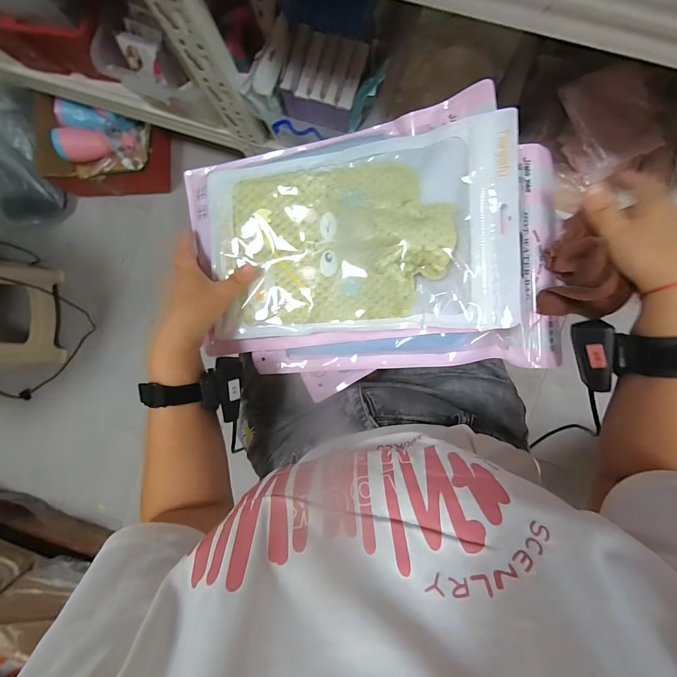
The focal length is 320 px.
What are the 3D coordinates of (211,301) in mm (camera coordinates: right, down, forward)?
(-145, -42, 366)

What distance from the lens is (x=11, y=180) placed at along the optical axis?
0.871m

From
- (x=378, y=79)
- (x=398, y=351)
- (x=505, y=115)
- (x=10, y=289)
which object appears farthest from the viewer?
(x=10, y=289)

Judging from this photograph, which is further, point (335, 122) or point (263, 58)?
point (335, 122)

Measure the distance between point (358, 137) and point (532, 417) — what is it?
84.5cm

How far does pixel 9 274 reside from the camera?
94.0 centimetres

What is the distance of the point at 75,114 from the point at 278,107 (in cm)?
72.3

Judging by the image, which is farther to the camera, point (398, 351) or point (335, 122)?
point (335, 122)

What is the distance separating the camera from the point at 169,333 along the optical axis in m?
0.341

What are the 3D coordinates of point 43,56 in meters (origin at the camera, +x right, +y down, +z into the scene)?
(-0.659, -0.630, 0.718)

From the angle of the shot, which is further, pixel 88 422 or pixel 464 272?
pixel 88 422

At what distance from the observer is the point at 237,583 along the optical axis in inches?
6.74

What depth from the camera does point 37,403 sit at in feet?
3.385

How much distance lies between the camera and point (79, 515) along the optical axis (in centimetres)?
102.0

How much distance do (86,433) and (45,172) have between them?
0.791 m

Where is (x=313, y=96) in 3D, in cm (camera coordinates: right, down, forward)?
(-4.3, -42.0, 55.8)

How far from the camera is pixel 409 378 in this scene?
45.0 centimetres

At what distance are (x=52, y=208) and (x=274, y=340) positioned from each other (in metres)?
1.011

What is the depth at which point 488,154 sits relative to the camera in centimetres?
31.2

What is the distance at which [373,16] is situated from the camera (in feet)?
1.884

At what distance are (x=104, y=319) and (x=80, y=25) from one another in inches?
28.04

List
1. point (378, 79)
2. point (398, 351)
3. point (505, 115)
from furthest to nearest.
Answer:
1. point (378, 79)
2. point (398, 351)
3. point (505, 115)

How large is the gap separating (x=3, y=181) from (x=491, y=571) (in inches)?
51.86
